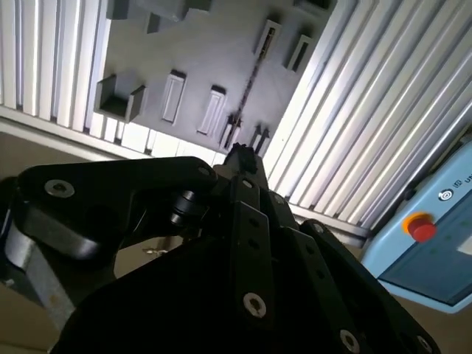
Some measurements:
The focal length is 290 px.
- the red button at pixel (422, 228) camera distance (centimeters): 35
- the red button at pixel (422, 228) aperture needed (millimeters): 30
